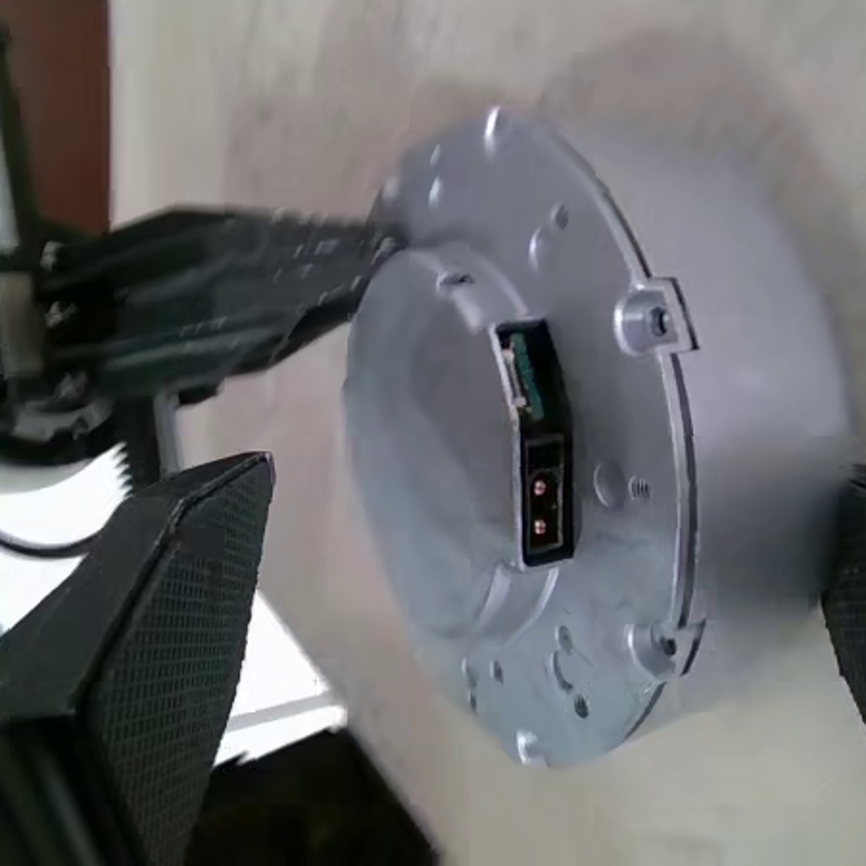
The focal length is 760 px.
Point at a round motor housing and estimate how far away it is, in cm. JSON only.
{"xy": [600, 406], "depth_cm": 8.7}
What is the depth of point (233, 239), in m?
0.13
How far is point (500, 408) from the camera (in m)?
0.10
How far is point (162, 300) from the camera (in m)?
0.13
